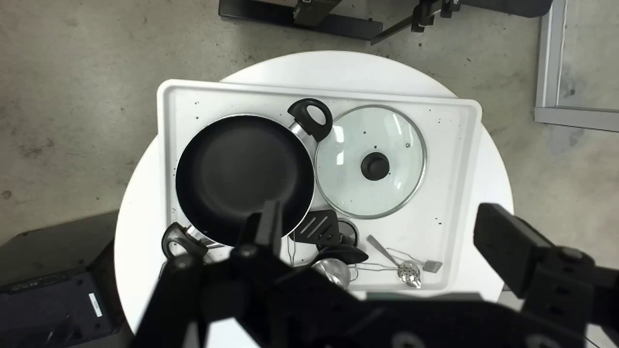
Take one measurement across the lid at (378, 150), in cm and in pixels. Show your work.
Real span: about 24.5 cm
Endpoints: (338, 210), (403, 114)
Apparent span = sqrt((403 - 338)^2 + (210 - 114)^2) = 116 px
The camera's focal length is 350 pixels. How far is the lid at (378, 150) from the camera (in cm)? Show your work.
Distance from the camera = focal length * real span / apparent span = 350 * 24.5 / 116 = 73.9 cm
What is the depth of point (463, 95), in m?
1.63
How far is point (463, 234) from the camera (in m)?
0.82
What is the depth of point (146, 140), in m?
1.47
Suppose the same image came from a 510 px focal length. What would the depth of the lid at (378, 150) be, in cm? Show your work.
Distance from the camera = focal length * real span / apparent span = 510 * 24.5 / 116 = 107.7 cm
